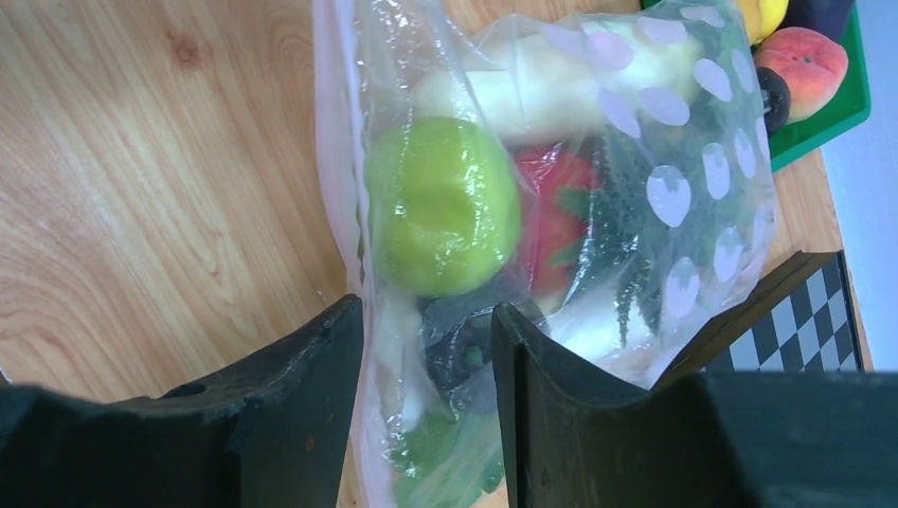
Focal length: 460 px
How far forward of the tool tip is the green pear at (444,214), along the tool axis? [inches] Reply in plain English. The approach depth from the fingertips to the green pear at (444,214) is about 1.2 inches.
